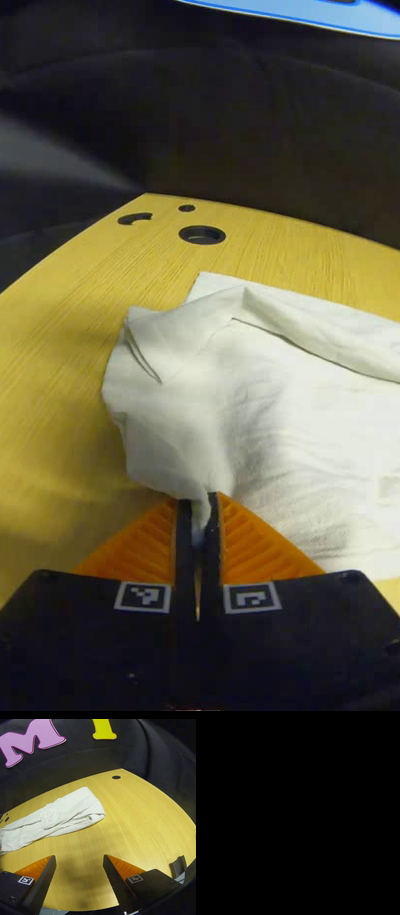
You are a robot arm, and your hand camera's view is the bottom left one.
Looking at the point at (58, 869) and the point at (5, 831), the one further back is the point at (5, 831).
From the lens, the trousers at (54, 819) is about 346 mm away.
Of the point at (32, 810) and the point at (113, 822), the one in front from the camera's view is the point at (113, 822).
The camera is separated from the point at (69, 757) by 421 mm.
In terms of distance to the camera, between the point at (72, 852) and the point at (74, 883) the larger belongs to the point at (72, 852).
